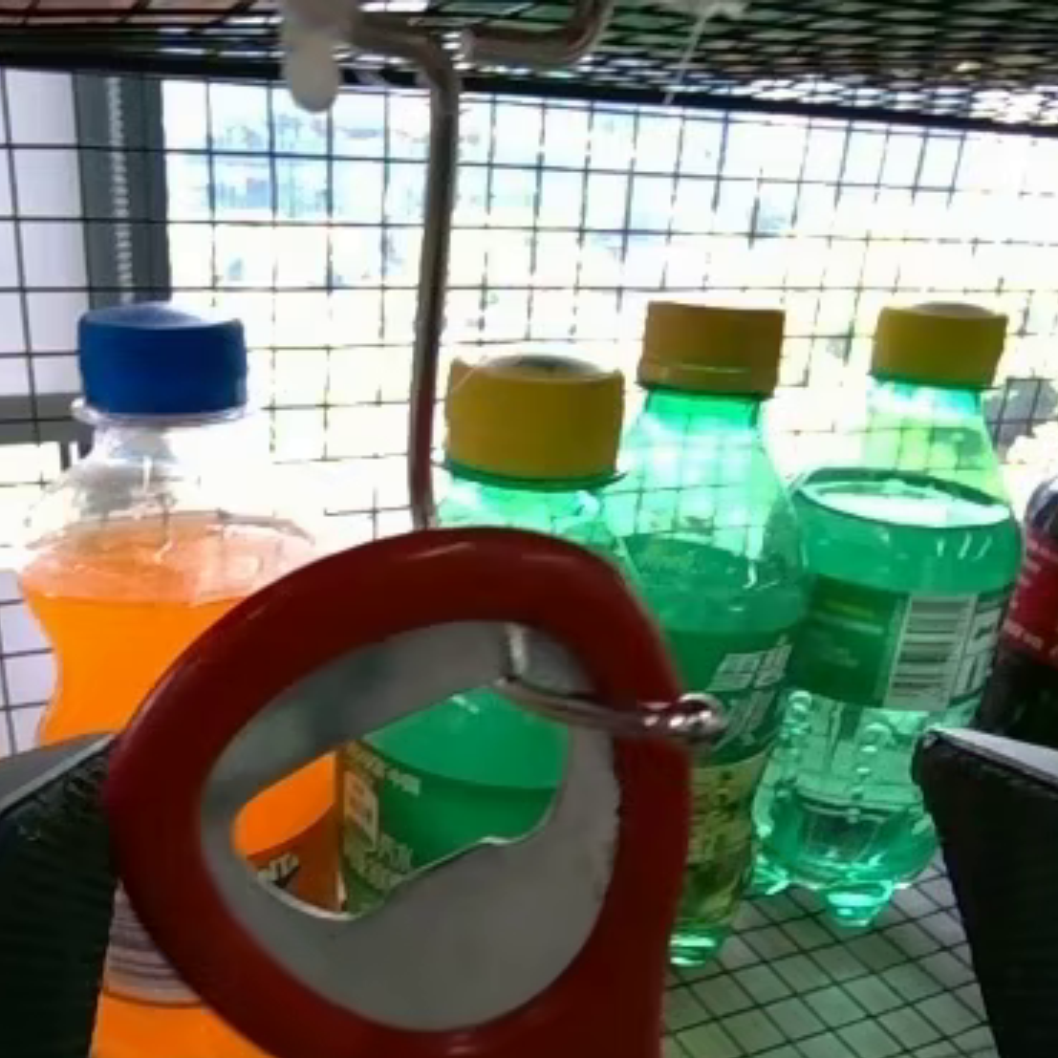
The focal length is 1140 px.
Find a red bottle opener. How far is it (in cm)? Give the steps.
Pixel: (460, 947)
Edge pixels: (151, 934), (670, 918)
Size in the image = √((670 − 151)² + (934 − 918)²) = 519 px
True size ≈ 4.3 cm
Distance = focal length × true size / size in the image = 1140 × 4.3 / 519 = 9.4 cm
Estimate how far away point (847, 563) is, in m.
0.269
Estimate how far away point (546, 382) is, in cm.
18.4
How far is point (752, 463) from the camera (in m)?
0.252
